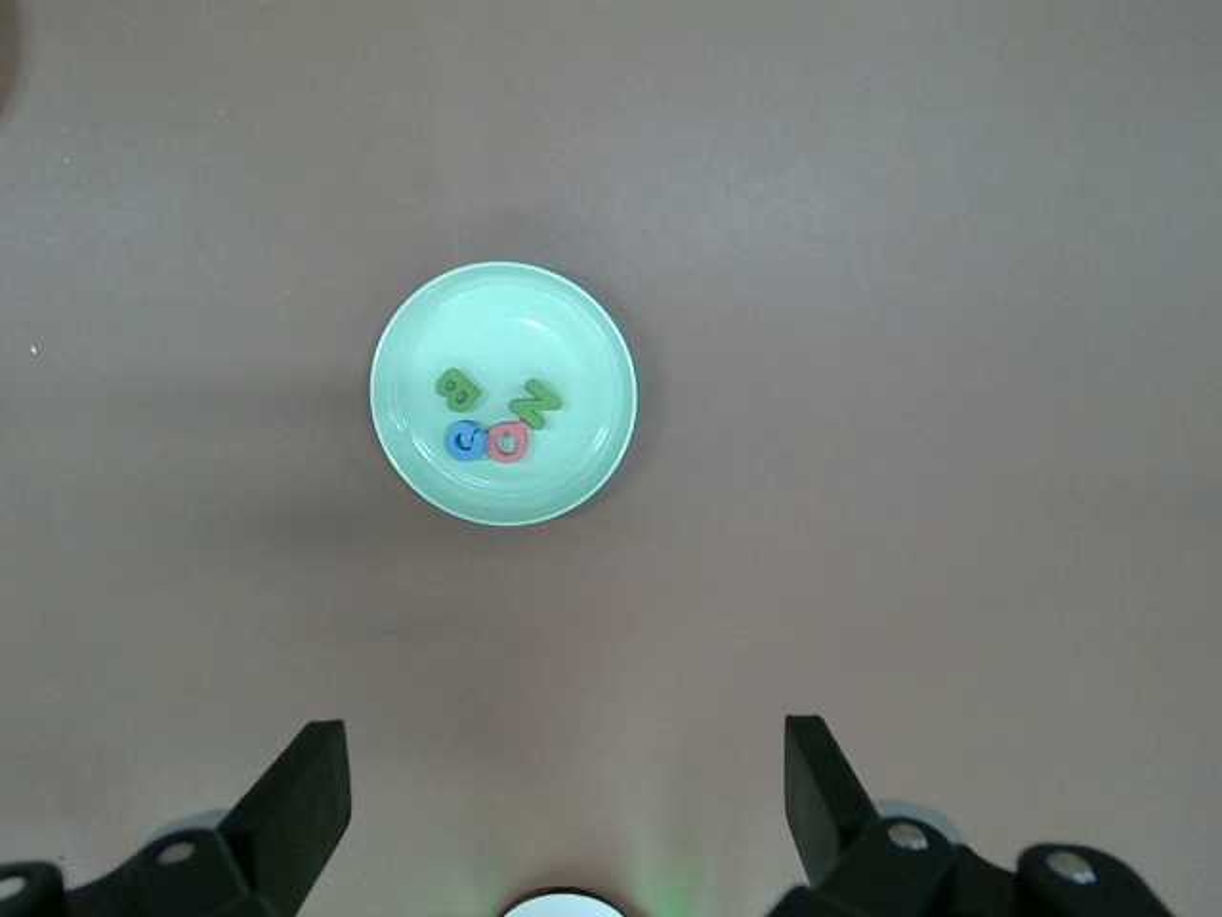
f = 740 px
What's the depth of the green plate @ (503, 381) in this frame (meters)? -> 0.566 meters
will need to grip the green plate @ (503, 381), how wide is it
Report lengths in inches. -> 7.8 inches
